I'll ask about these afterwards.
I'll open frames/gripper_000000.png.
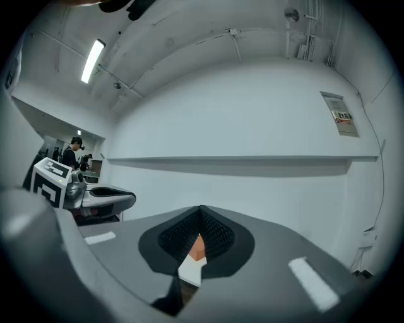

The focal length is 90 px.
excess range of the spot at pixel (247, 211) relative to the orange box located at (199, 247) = 9.5 inches.
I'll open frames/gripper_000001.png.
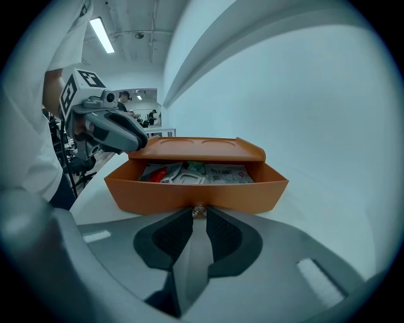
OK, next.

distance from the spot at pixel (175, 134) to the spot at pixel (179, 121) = 19.1 inches.
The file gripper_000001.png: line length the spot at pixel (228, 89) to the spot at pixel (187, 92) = 35.1 inches.
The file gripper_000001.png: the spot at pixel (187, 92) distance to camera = 45.0 inches.
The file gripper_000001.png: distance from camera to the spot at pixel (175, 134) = 82.7 inches.
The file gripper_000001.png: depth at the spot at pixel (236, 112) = 19.3 inches.
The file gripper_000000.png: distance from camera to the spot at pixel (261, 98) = 28.7 inches.
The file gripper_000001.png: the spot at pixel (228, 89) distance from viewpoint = 19.7 inches.
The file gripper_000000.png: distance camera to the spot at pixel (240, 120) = 30.7 inches.
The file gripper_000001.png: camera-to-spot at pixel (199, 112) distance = 35.7 inches.
